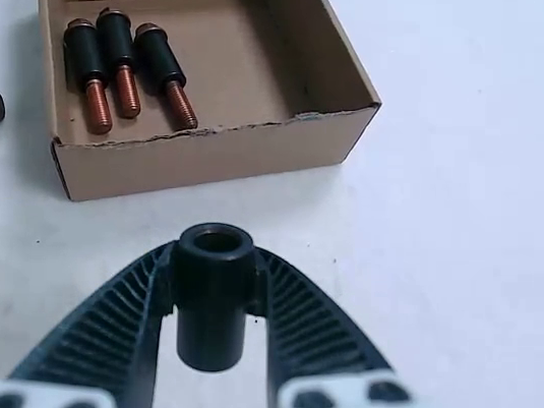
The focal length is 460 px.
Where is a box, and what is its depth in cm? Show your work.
Location: (204, 159)
Edges: (42, 71), (350, 45)
Span in pixels = √((350 − 42)² + (71 − 45)²) = 309 px
Physical span ≈ 15.0 cm
Depth = focal length × physical span / span in pixels = 460 × 15.0 / 309 = 22.3 cm
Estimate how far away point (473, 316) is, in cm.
22.1
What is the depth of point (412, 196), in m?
0.255
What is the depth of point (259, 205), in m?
0.239
